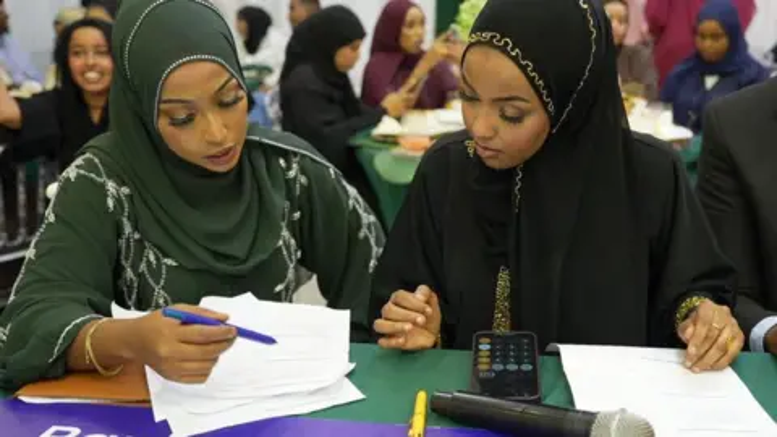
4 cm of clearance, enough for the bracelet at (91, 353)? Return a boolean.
false
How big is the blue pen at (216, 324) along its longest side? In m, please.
Approximately 0.137 m.
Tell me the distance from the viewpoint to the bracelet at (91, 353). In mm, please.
About 1589 mm from the camera.
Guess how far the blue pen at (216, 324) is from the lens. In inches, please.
Around 58.9 in.
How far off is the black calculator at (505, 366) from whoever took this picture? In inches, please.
I'd estimate 60.9 in.
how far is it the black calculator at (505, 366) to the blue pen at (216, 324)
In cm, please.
That's roughly 34.3 cm.
